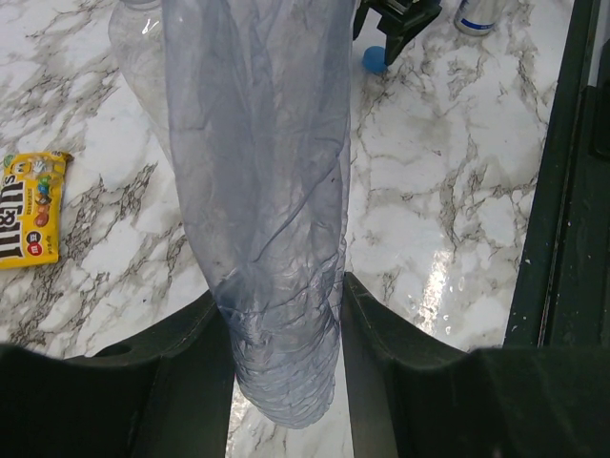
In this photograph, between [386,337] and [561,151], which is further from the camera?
[561,151]

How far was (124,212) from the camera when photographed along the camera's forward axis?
36.6 centimetres

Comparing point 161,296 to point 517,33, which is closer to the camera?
point 161,296

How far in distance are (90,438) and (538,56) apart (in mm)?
594

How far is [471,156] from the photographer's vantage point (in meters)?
0.408

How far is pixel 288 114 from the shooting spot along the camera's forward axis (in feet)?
0.275

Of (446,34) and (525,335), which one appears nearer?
(525,335)

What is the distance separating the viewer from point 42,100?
1.374ft

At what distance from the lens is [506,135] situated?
1.380 ft

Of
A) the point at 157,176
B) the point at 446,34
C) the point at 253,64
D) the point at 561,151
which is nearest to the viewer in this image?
the point at 253,64

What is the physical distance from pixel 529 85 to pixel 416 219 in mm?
247

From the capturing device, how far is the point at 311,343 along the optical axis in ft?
0.398

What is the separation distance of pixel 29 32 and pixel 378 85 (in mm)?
439

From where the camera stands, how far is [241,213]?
91mm

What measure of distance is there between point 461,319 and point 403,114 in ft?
0.772

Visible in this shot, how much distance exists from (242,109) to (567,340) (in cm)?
37.4

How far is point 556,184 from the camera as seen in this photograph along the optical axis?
0.402 metres

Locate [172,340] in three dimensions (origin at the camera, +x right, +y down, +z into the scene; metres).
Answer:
(-0.030, 0.024, 0.082)

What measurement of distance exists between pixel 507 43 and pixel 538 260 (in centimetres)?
30.1

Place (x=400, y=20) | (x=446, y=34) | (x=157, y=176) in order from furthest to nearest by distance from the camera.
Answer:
(x=446, y=34), (x=157, y=176), (x=400, y=20)

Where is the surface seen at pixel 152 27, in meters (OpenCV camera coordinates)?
(-0.095, -0.127, 0.228)

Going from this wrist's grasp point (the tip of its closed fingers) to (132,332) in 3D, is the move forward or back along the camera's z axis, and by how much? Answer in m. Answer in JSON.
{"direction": "forward", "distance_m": 0.171}

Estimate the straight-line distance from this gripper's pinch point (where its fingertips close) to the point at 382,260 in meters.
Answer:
0.220

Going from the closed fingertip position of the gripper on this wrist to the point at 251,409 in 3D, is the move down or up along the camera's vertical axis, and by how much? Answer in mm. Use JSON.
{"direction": "down", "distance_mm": 122}

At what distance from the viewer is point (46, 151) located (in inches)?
15.38

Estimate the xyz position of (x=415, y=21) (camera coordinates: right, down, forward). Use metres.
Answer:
(0.101, -0.198, 0.346)

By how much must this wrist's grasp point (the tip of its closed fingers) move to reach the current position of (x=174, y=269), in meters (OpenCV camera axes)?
(-0.116, 0.014, 0.195)
